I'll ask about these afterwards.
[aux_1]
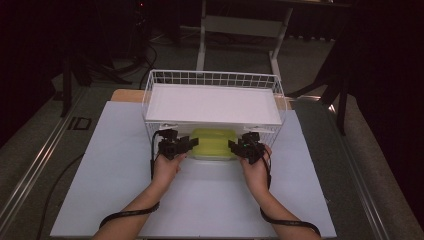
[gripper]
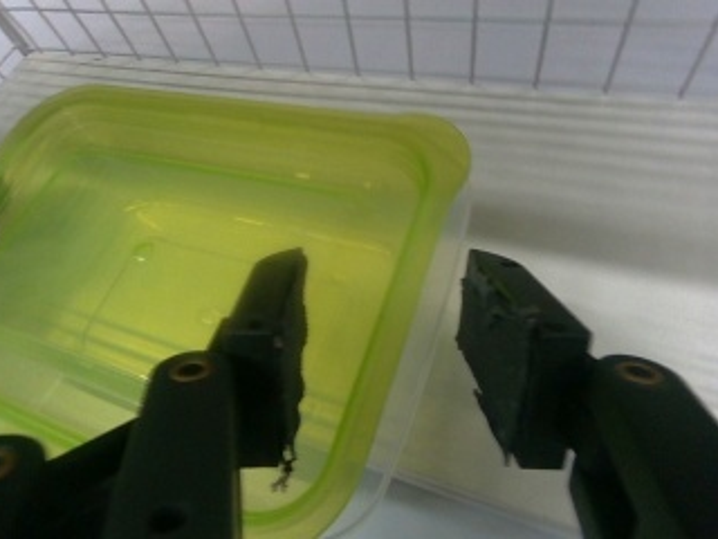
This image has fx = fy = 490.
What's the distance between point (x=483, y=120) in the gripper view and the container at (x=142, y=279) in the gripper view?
~145 mm
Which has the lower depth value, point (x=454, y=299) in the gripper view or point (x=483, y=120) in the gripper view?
point (x=454, y=299) in the gripper view
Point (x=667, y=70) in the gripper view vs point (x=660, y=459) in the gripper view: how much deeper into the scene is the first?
~126 mm
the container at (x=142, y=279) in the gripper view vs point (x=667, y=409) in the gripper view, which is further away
the container at (x=142, y=279) in the gripper view
